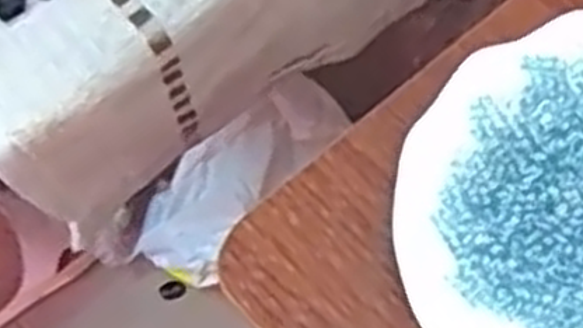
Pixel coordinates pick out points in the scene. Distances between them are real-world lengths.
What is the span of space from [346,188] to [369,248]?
0.098ft

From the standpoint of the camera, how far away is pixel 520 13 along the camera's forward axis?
0.469 meters

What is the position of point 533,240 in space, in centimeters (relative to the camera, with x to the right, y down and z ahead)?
(9.5, 3.0, 39.5)

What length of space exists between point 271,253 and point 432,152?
0.263 ft

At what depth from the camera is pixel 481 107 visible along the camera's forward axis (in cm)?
42.5

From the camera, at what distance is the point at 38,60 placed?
52.3 centimetres

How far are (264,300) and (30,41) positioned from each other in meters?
0.193

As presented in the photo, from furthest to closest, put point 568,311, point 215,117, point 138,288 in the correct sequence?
point 138,288, point 215,117, point 568,311

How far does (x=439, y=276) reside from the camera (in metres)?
0.394

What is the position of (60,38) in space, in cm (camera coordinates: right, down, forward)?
(-11.2, -6.2, 52.5)

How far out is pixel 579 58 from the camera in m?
0.432

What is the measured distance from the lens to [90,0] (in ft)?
1.755

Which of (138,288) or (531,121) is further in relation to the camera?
(138,288)

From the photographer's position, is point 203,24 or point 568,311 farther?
point 203,24

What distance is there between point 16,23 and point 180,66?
8.2cm

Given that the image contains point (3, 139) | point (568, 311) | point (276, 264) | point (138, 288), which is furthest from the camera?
point (138, 288)

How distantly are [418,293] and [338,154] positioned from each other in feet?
0.279

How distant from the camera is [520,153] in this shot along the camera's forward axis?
413 millimetres

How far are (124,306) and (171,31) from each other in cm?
50.0

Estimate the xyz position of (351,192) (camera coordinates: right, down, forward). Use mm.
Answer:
(26, 12, 441)

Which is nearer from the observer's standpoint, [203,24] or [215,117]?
[203,24]

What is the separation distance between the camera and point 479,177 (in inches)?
16.19

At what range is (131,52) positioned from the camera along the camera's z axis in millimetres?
520
